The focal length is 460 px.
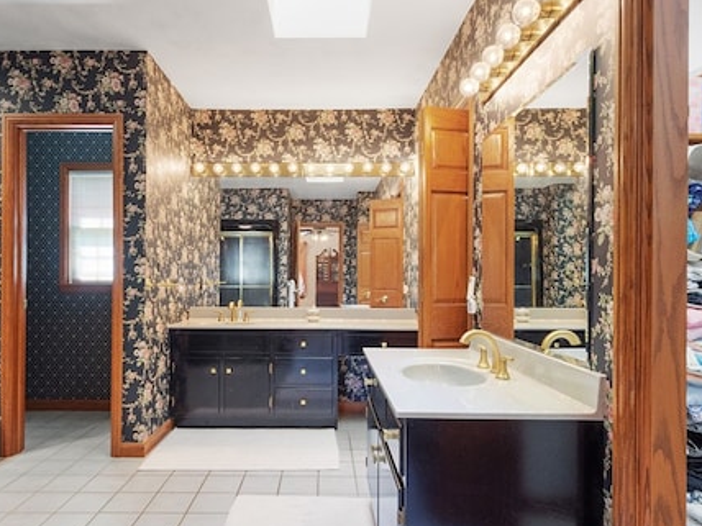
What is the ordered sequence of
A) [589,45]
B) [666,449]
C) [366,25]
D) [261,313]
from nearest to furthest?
[666,449]
[589,45]
[366,25]
[261,313]

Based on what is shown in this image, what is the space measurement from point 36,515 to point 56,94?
2512 millimetres

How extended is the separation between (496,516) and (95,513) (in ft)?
6.45

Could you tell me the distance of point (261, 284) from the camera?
3.75 meters

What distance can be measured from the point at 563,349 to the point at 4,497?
2.84 m

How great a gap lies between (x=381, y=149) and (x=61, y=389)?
11.3 ft

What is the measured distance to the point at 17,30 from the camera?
266 centimetres

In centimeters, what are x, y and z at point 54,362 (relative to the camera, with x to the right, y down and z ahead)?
(-258, 87, 383)

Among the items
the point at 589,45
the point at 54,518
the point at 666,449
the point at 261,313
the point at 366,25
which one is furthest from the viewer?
the point at 261,313

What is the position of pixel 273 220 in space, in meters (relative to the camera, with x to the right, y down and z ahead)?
(-0.66, -0.35, 3.79)

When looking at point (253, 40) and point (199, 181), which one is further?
point (199, 181)

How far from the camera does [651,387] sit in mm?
1214

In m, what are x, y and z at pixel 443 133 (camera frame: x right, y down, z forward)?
(0.47, -0.67, 2.42)

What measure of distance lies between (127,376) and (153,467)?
0.60 meters

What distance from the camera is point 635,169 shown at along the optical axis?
1241mm

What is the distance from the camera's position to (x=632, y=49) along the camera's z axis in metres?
1.25

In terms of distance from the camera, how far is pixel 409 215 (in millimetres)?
3725

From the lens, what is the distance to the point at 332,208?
150 inches

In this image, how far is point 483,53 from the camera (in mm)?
2187

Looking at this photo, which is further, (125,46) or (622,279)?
(125,46)

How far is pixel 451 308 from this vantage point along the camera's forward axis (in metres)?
2.47

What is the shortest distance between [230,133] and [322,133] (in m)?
0.79

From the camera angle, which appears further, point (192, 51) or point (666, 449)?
point (192, 51)
